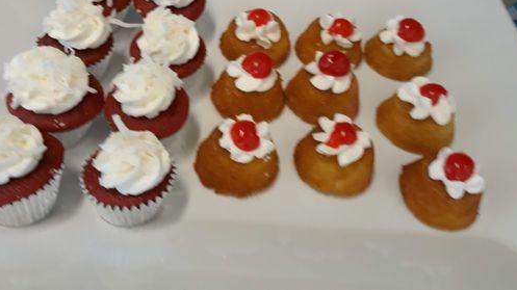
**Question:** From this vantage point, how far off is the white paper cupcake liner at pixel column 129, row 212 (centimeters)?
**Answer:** 54.7 centimeters.

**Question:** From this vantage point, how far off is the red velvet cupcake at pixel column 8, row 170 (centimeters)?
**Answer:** 52.5 centimeters.

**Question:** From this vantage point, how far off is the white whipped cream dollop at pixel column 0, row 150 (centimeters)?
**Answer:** 51.9 centimeters.

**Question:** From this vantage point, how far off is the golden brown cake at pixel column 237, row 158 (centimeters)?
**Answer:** 57.8 centimeters.

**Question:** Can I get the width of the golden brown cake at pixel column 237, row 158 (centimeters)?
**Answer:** 5.5 centimeters.

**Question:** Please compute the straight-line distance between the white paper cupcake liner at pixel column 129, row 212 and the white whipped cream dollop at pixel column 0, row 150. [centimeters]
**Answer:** 8.8 centimeters.

